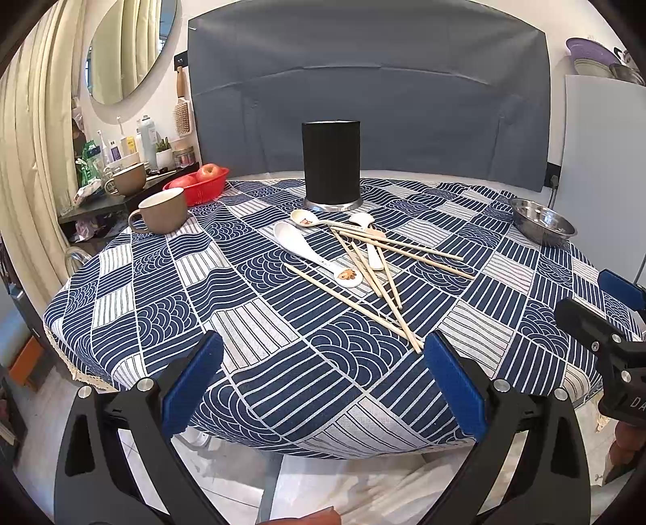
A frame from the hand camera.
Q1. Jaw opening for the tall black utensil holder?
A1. 3.9 inches

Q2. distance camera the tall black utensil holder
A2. 14.9 inches

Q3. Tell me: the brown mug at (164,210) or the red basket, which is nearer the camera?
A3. the brown mug

